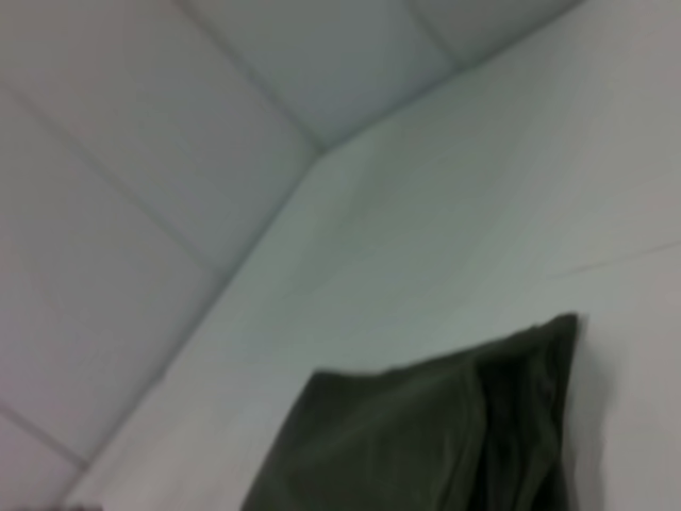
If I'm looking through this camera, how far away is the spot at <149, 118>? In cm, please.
108.3cm
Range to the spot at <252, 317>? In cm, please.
92.7cm
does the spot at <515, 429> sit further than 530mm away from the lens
no
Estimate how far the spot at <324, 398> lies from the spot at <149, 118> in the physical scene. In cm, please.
69.6cm
